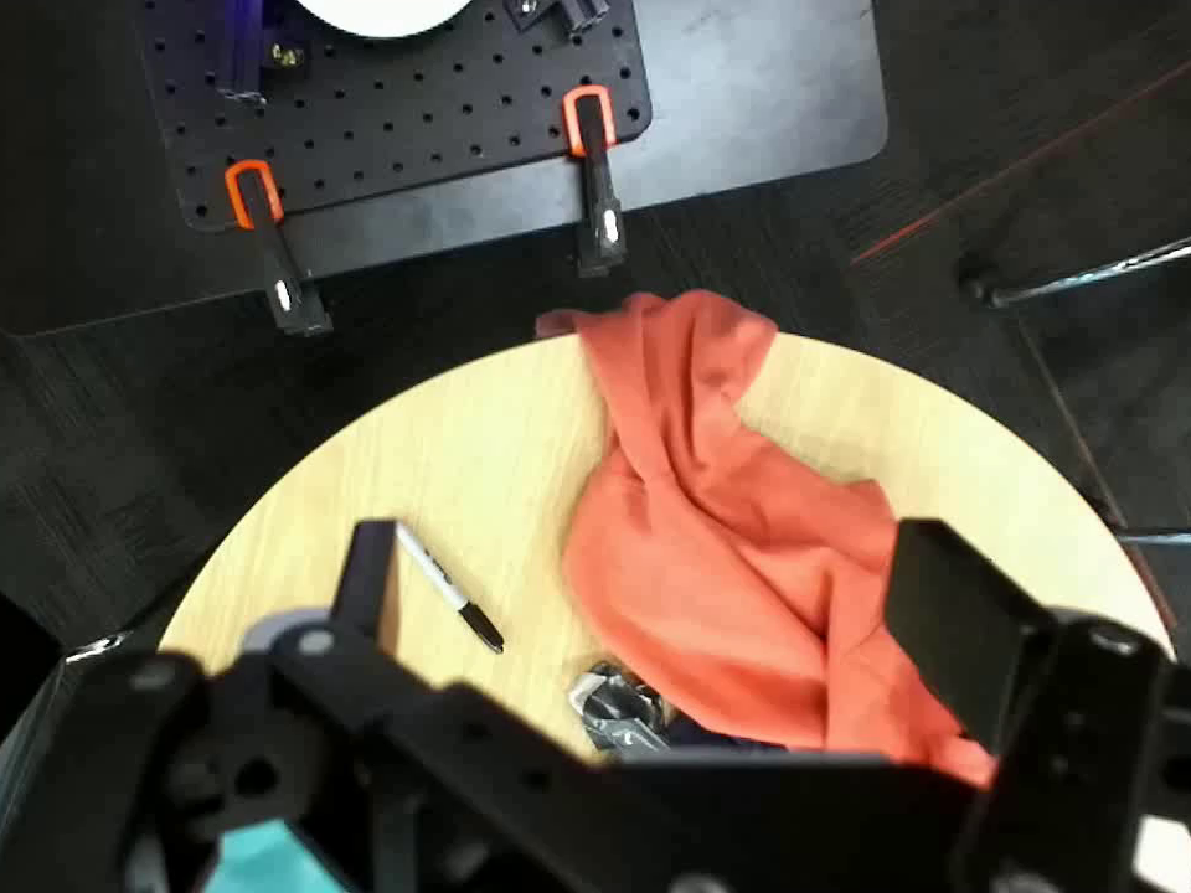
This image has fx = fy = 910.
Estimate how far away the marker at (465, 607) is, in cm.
75.4
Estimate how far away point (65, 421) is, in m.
1.41
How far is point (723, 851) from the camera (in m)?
0.08
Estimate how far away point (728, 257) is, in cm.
153.2
